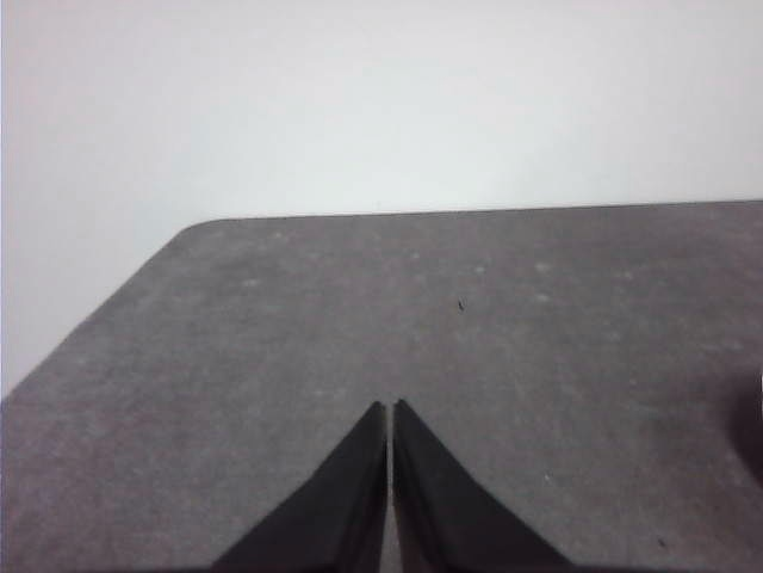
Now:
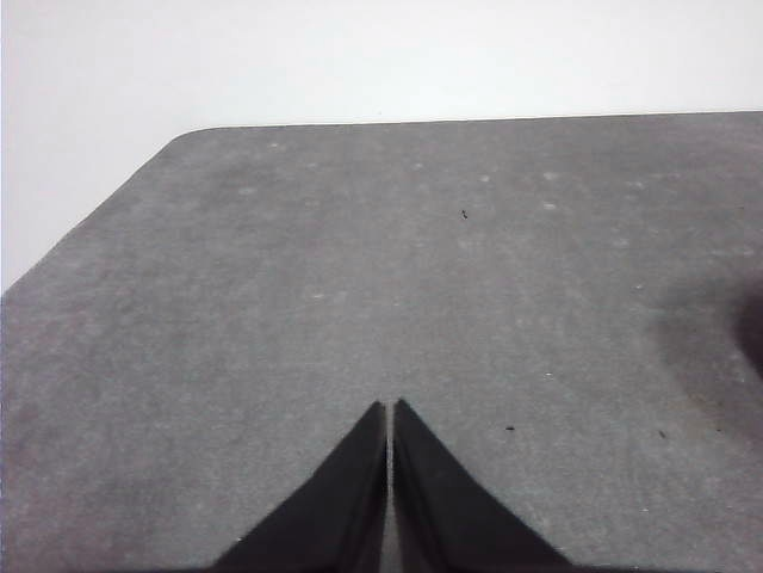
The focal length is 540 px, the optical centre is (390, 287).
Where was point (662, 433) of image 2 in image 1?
[661, 542]
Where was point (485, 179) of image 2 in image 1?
[480, 270]
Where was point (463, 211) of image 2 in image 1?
[459, 303]
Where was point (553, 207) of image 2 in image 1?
[546, 298]
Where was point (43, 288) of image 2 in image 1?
[49, 386]
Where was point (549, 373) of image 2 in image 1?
[547, 476]
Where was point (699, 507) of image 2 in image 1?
out of view
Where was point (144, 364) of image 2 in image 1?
[146, 468]
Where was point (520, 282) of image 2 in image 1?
[516, 378]
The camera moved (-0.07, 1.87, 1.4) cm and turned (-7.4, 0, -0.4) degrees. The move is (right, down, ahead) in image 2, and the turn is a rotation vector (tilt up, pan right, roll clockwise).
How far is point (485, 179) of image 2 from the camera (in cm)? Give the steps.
Same point in image 1: (480, 270)
Lens distortion: small
Without the rotation = (480, 270) rotated by (7.4, 0, 0.4) degrees = (481, 200)
Disparity in y = 200 - 179 = 21 px
Pixels from centre = 200 - 287 = -87 px
Depth = (focal length * move down - pixels from centre * move ahead) / disparity = (540 * 1.87 - (-87) * 1.4) / 21 = (1009.8 - (-121.8)) / 21 = 1131.6 / 21 = 53.9 cm
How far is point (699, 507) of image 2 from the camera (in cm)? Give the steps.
Same point in image 1: out of view, so can't triangulate
Estimated depth: about 23.2 cm
